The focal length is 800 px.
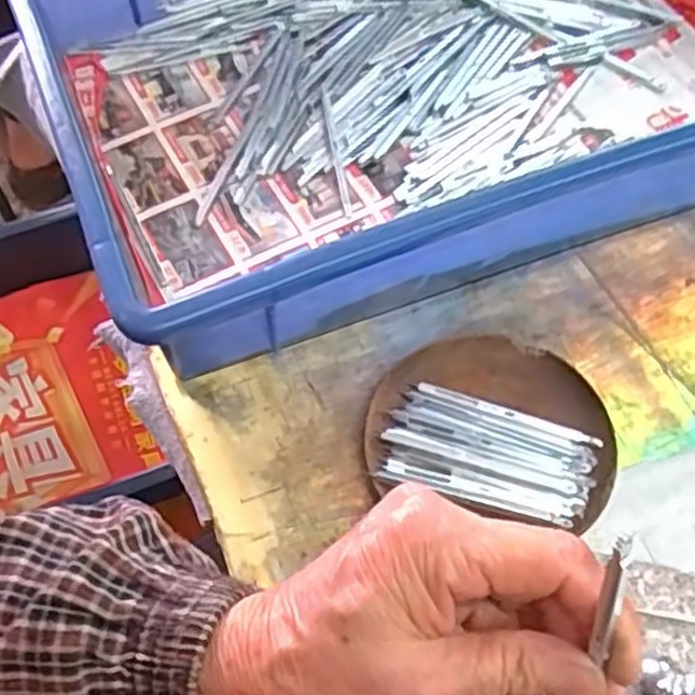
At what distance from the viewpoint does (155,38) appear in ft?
1.739

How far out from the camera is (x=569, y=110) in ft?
1.634

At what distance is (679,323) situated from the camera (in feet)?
1.406

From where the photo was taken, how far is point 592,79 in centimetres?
51.3

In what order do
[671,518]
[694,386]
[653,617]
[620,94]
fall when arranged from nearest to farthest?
[653,617] < [671,518] < [694,386] < [620,94]

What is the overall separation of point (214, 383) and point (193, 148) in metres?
0.158

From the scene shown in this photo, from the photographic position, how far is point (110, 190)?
0.468 meters

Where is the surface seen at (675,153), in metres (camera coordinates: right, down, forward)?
(0.157, -0.091, 0.400)

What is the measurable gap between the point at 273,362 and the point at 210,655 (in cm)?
20.9

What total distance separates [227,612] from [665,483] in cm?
23.7

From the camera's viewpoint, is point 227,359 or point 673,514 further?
point 227,359

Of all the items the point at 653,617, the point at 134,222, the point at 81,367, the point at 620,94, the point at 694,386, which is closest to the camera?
the point at 653,617

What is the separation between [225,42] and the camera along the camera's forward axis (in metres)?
0.525

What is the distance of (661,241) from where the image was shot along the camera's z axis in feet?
1.503

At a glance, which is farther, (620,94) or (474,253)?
(620,94)

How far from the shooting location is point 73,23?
52.1 centimetres

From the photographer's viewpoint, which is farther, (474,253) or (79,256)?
(79,256)

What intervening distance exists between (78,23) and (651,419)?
16.34 inches

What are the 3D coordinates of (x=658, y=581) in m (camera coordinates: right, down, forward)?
(0.118, 0.089, 0.294)

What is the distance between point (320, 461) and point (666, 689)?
185 millimetres

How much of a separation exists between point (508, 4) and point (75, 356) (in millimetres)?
458

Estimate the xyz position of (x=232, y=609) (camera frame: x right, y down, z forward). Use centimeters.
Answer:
(-3.5, 8.0, 23.5)

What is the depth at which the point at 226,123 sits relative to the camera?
49.7cm
